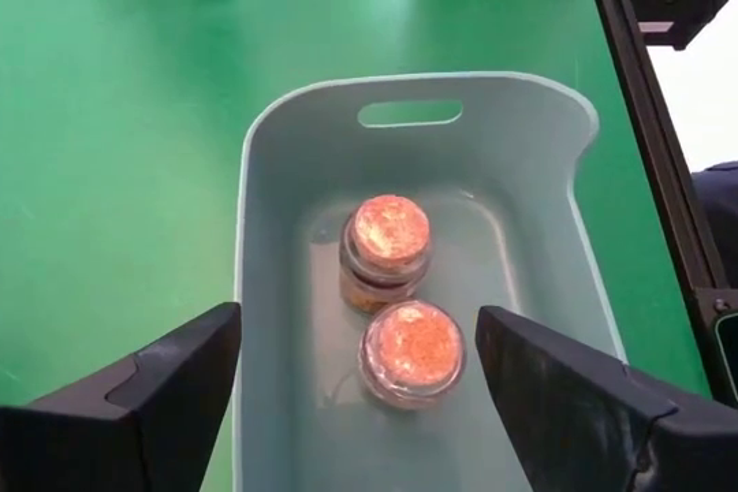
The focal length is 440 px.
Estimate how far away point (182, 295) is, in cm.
23.5
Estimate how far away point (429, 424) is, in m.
0.20
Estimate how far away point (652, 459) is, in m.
0.06
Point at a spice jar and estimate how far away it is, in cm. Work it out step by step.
Location: (410, 354)
Endpoints: (388, 403), (436, 307)
Span in the image = √((436 − 388)² + (403 − 307)²) = 107 px
Actual span ≈ 4.2 cm
Depth = focal length × actual span / span in the image = 440 × 4.2 / 107 = 17.3 cm
